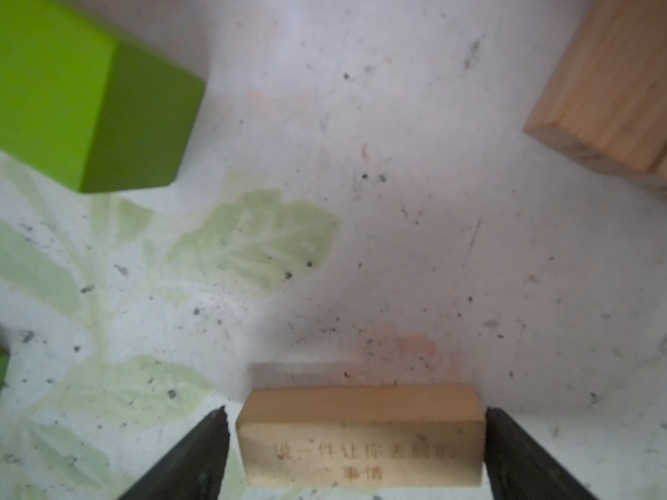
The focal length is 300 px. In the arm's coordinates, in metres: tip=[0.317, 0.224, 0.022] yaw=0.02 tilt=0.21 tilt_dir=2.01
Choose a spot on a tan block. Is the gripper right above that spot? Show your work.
Tan block: pixel (350, 437)
Going straight down, the gripper lands at: (352, 426)
Error right in the image ≈ -0.001 m
Error up in the image ≈ 0.003 m
Image right, in the arm's axes = (cos(yaw), sin(yaw)) = (cos(0.02), sin(0.02)) = (1.000, 0.020)
Image up, in the arm's axes = (-sin(yaw), cos(yaw)) = (-0.020, 1.000)
Move = error right × image right + error up × image up = -0.001 × (1.000, 0.020) + 0.003 × (-0.020, 1.000) = (-0.001, 0.003) m
Target = tip + move = (0.317, 0.224) + (-0.001, 0.003) = (0.316, 0.227) m
Distance to move = √((-0.001)² + 0.003²) = 0.003 m
Lined up (within 0.02 m)? 0.003 < 0.02, so yes
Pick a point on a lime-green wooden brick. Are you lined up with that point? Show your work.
Lime-green wooden brick: pixel (53, 84)
Going straight down, the gripper lands at: (352, 426)
Error right in the image ≈ -0.051 m
Error up in the image ≈ 0.088 m
Image right, in the arm's axes = (cos(yaw), sin(yaw)) = (cos(0.02), sin(0.02)) = (1.000, 0.020)
Image up, in the arm's axes = (-sin(yaw), cos(yaw)) = (-0.020, 1.000)
Move = error right × image right + error up × image up = -0.051 × (1.000, 0.020) + 0.088 × (-0.020, 1.000) = (-0.053, 0.087) m
Target = tip + move = (0.317, 0.224) + (-0.053, 0.087) = (0.264, 0.311) m
Distance to move = √((-0.053)² + 0.087²) = 0.102 m
Lined up (within 0.02 m)? 0.102 ≥ 0.02, so no
